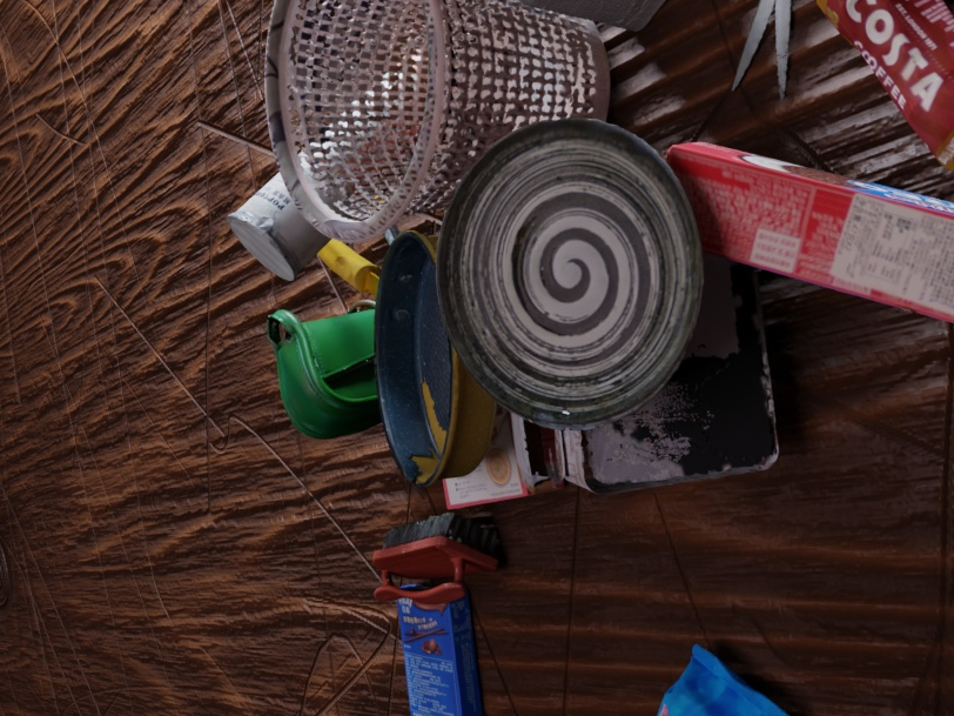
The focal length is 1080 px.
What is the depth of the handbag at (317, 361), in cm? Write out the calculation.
Opposite edges: (324, 317), (323, 439)
True size parallel to the image plane ≈ 11.1 cm
Apparent size = √((324 − 323)² + (439 − 317)²) = 122 px
Distance = focal length × true size / apparent size = 1080 × 11.1 / 122 = 98.3 cm
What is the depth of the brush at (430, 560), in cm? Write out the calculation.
Opposite edges: (372, 559), (505, 559)
True size parallel to the image plane ≈ 11.8 cm
Apparent size = 505 − 372 = 133 px
Distance = focal length × true size / apparent size = 1080 × 11.8 / 133 = 95.8 cm
